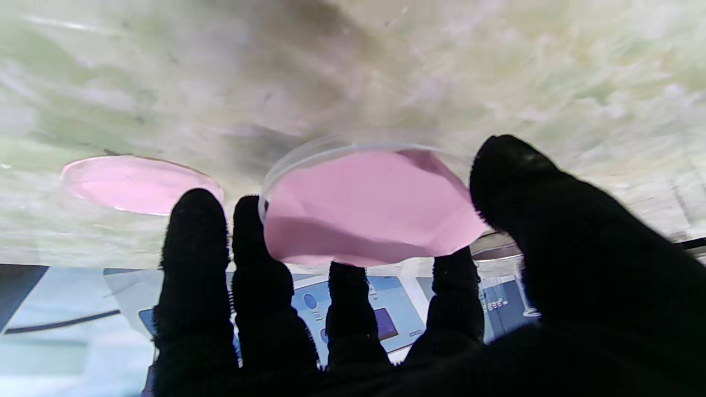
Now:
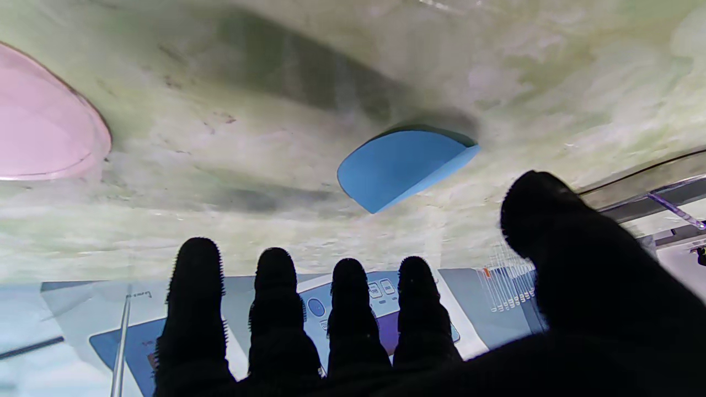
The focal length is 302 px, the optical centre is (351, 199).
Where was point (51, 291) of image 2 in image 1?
[111, 275]
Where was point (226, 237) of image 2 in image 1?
hidden
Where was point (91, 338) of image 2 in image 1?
[140, 313]
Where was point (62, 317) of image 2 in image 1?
[119, 295]
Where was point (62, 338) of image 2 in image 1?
[118, 311]
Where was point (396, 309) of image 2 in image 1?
[375, 307]
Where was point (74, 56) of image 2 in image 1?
[226, 176]
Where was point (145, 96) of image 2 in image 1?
[247, 186]
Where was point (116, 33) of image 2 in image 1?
[247, 171]
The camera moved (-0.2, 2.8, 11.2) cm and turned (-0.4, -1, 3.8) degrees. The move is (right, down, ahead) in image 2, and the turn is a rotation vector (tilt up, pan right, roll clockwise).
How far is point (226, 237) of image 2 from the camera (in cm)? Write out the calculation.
Same point in image 1: hidden, so can't triangulate
Estimated depth ≈ 23.7 cm
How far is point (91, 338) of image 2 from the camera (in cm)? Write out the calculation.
Same point in image 1: (140, 313)
Lens distortion: small
Corrected for the turn = (140, 313) rotated by (0.4, 1, -3.8) degrees = (156, 323)
Shift in x = 156 - 91 = 65 px
Pixels from centre = 156 - 351 = -195 px
Depth = (focal length × move right - pixels from centre × move ahead) / shift = (302 × (-0.2) - (-195) × 11.2) / 65 = (-60.4 - (-2184)) / 65 = 2123.6 / 65 = 32.7 cm
